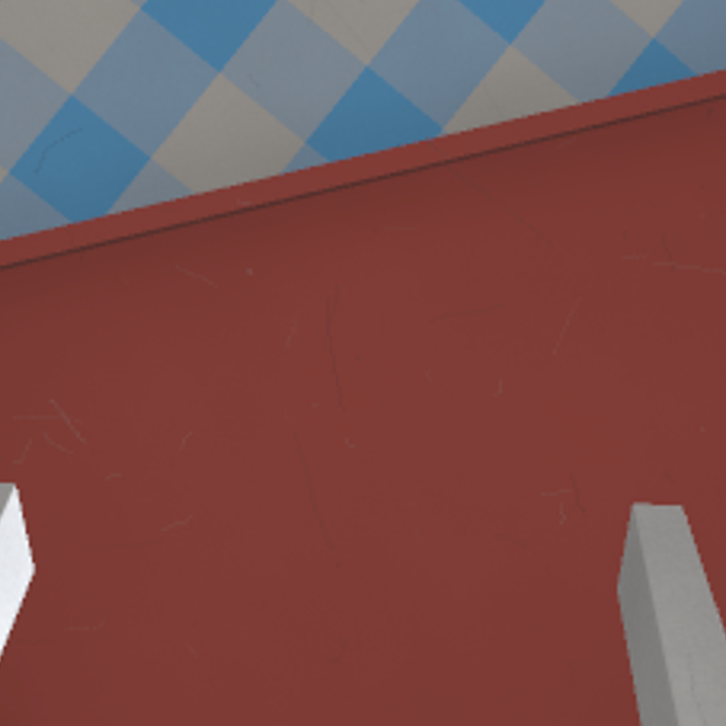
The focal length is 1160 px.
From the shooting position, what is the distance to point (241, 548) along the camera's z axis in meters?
0.22

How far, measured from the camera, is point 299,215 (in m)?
0.21

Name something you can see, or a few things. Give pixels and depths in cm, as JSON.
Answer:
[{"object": "tray", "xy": [430, 535], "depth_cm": 21.6}]

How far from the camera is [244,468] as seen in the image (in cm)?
21.5

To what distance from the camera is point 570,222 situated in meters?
0.21

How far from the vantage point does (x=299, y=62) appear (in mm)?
215
